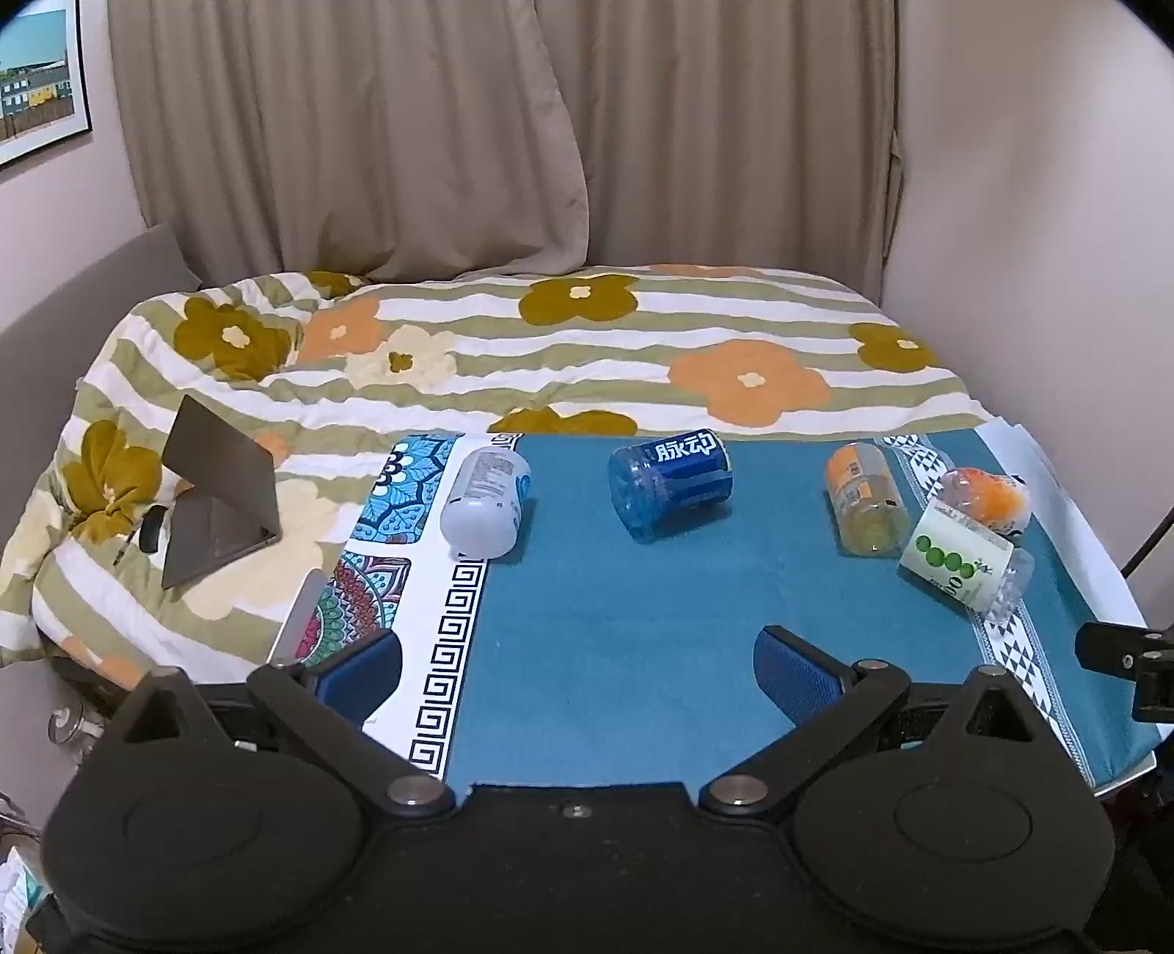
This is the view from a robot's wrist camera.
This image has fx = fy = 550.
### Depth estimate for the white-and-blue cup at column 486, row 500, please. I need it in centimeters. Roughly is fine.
40 cm

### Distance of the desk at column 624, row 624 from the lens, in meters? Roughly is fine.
0.39 m

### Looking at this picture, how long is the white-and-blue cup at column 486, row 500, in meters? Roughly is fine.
0.09 m

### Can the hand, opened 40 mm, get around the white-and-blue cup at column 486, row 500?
no

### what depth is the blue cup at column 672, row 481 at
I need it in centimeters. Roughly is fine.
42 cm

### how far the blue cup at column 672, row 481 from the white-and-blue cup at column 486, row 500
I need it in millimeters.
142 mm

